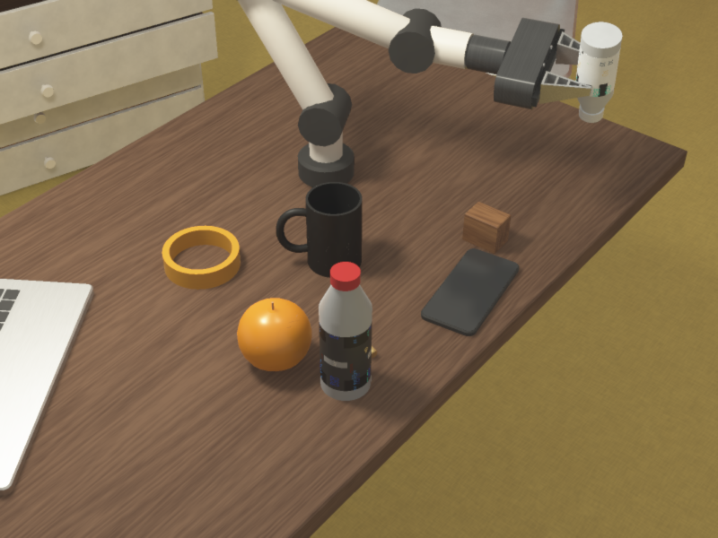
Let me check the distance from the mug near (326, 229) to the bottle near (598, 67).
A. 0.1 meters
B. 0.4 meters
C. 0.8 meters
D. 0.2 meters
B. 0.4 meters

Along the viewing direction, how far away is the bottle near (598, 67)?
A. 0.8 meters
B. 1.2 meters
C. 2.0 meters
B. 1.2 meters

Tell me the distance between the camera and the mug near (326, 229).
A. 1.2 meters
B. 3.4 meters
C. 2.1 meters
A. 1.2 meters

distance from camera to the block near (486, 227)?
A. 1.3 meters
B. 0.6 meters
A. 1.3 meters

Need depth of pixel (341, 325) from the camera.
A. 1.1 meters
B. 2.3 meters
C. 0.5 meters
A. 1.1 meters

